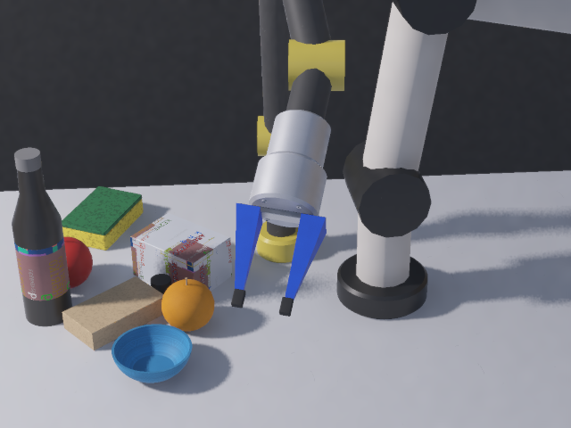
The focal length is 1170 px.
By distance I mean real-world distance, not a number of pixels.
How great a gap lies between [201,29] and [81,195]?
38.0cm

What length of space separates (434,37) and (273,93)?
0.759 ft

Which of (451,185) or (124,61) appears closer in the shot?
(451,185)

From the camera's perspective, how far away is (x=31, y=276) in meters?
1.44

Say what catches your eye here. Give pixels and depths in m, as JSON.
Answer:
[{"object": "box", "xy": [113, 312], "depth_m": 1.455}, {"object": "bowl", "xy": [152, 352], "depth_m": 1.418}]

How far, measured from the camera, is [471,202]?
5.673 feet

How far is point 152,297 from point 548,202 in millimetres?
620

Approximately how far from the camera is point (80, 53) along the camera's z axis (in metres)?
1.96

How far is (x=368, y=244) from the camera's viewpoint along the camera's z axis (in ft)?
4.78

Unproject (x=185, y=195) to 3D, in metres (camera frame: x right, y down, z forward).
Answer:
(-0.151, -0.027, 1.755)

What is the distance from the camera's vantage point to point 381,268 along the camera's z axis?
1.47 metres

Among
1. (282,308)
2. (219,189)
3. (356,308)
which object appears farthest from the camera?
(219,189)

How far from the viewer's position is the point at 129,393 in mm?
1361

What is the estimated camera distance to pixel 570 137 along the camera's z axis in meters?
2.10

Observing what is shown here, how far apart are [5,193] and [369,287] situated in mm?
612

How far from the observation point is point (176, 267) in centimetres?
150.9

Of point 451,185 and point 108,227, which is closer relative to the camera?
point 108,227

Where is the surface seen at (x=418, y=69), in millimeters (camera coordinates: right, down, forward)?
(152, -164, 1332)
